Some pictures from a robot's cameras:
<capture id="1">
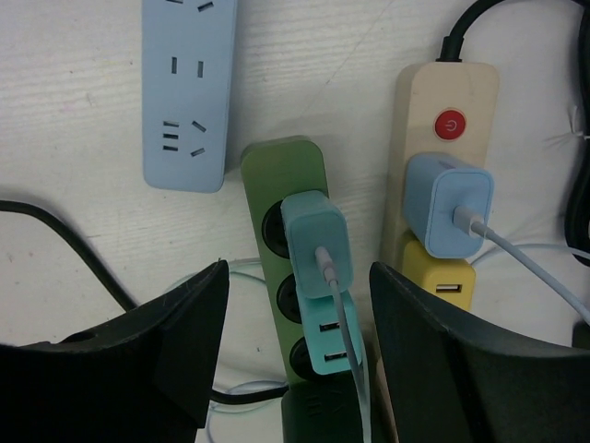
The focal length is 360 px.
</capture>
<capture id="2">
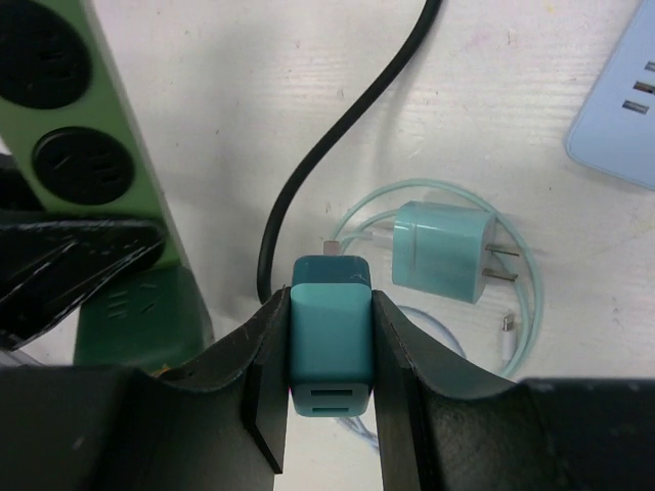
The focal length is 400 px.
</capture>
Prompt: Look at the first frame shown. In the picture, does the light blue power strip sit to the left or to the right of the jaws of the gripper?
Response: Left

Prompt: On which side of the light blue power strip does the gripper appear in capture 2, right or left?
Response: Left

